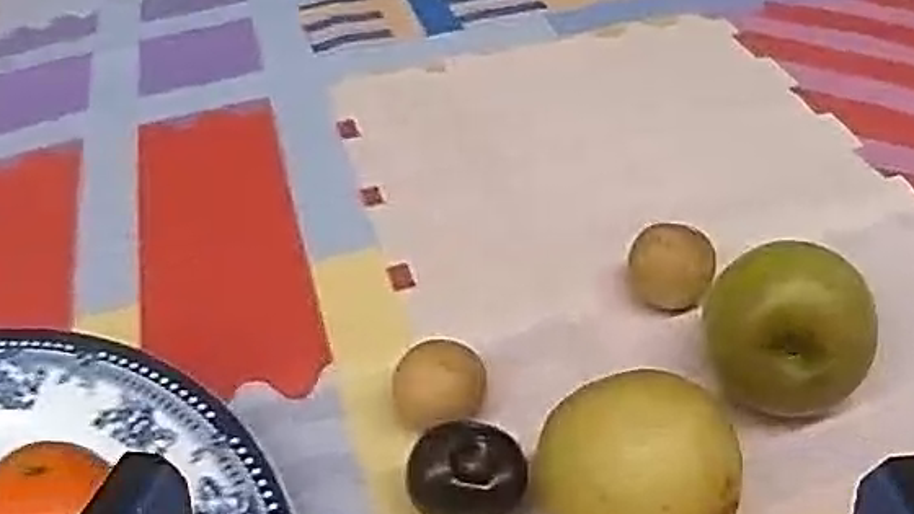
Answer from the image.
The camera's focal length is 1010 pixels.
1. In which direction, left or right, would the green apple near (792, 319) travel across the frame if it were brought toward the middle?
left
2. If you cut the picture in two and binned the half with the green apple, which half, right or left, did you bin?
right
